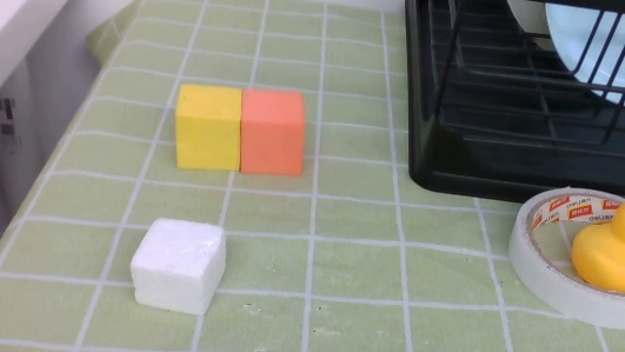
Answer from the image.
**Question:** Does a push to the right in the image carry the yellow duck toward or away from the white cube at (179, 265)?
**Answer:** away from

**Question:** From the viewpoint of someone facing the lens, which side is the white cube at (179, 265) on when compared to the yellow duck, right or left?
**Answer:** right

